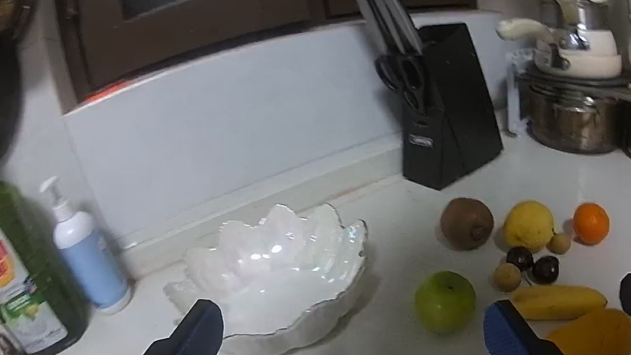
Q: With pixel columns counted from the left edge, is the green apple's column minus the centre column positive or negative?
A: Positive.
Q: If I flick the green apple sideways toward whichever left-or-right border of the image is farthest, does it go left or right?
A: Left.
